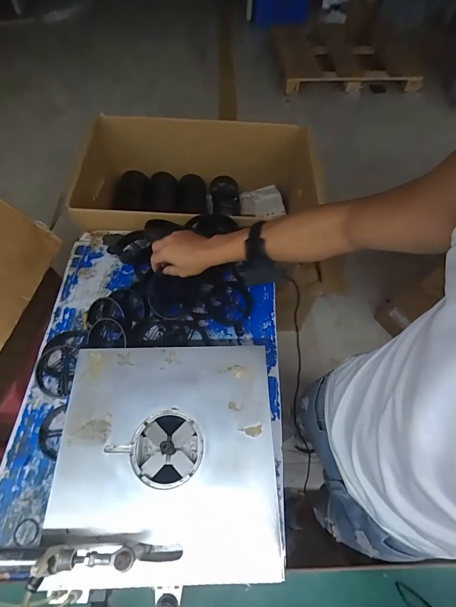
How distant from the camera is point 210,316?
2.389 feet

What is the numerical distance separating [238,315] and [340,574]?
47.9 centimetres

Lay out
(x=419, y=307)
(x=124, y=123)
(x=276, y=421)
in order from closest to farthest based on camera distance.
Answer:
1. (x=276, y=421)
2. (x=124, y=123)
3. (x=419, y=307)

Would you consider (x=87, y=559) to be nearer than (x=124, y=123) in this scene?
Yes

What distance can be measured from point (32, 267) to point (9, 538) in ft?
1.714

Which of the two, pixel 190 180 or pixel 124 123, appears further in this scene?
pixel 190 180

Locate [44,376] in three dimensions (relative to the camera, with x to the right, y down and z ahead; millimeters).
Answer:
(-365, 145, 644)

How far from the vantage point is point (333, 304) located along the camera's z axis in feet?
4.842

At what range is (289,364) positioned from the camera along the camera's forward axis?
1.397 meters

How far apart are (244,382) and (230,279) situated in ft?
1.109

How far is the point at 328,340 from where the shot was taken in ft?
5.132

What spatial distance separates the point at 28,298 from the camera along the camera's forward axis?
721 mm

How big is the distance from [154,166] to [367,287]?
1056 millimetres

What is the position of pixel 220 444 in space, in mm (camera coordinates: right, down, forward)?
(-10, 201, 459)

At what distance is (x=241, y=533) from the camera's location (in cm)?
41.7

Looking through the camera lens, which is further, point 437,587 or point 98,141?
point 98,141

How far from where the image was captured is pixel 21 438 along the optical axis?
1.977 feet

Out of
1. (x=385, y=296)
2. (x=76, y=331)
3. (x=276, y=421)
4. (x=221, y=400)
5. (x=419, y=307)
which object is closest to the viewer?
(x=221, y=400)

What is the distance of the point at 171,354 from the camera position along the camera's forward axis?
52.1 centimetres

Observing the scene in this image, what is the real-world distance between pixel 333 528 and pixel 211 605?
0.283 meters

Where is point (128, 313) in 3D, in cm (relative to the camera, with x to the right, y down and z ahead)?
(-21.9, 2.1, 71.1)

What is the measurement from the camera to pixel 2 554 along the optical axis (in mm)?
350

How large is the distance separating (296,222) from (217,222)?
0.926 ft
